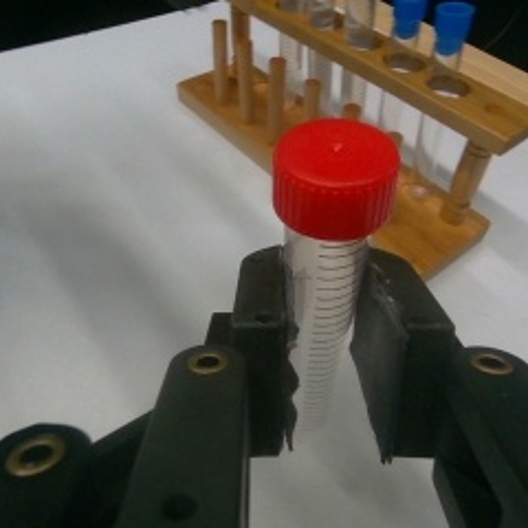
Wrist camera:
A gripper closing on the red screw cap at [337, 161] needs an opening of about 0.017 m.
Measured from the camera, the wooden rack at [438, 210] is 0.285 m away.
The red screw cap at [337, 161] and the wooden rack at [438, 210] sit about 0.238 m from each other.
